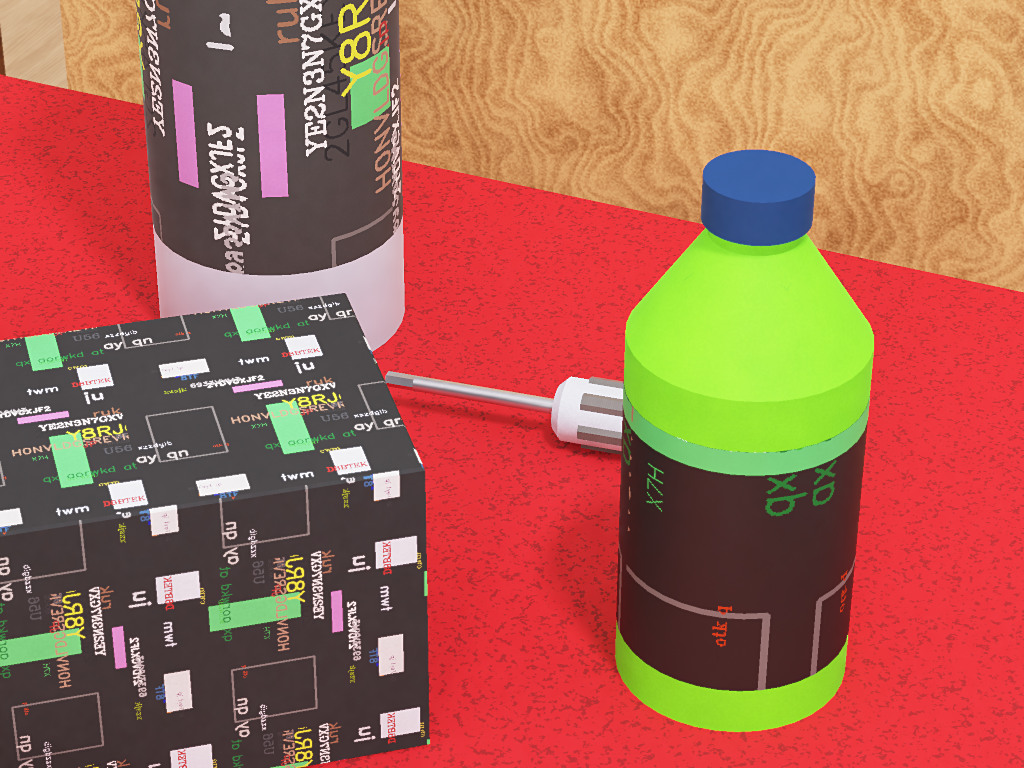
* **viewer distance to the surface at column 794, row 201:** 27.6in
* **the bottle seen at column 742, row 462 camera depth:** 28.4in
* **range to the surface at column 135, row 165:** 41.7in
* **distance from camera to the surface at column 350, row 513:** 28.1in
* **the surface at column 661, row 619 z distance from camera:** 29.9in
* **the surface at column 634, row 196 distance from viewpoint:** 49.6in
